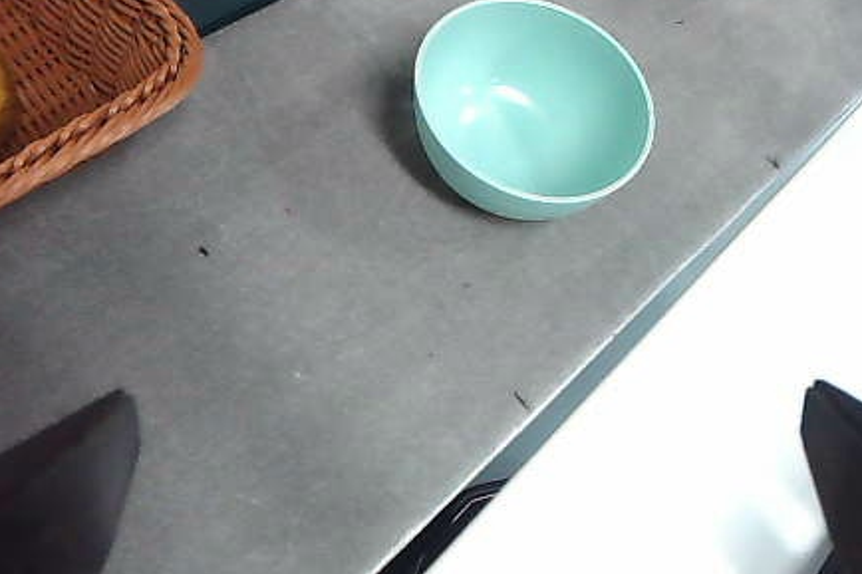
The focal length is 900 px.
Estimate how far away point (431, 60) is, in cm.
43.8
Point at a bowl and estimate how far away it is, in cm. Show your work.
Position in the image: (531, 102)
Opposite edges: (535, 0), (535, 219)
Apparent size = 219 - 0 = 219 px
Physical size ≈ 11.4 cm
Depth = focal length * physical size / apparent size = 900 * 11.4 / 219 = 46.8 cm
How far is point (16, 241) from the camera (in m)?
0.387
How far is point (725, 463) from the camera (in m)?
0.418
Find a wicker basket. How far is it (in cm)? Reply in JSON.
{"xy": [98, 44], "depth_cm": 41.3}
